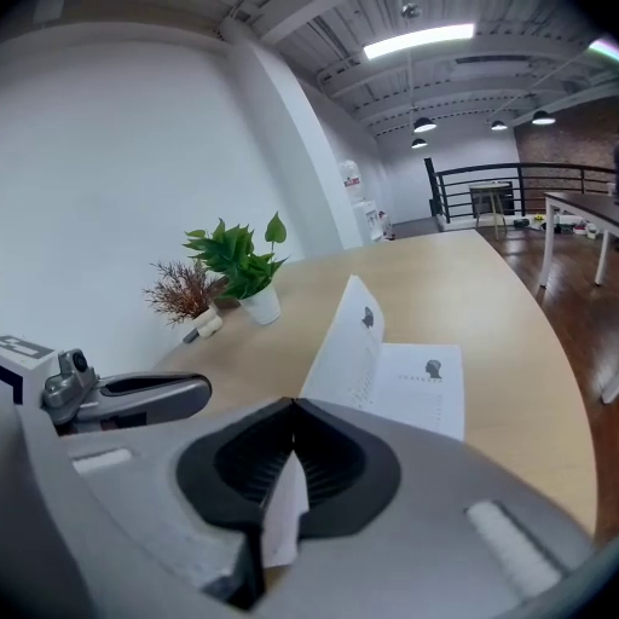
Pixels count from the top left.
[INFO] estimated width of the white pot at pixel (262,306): 7.9 cm
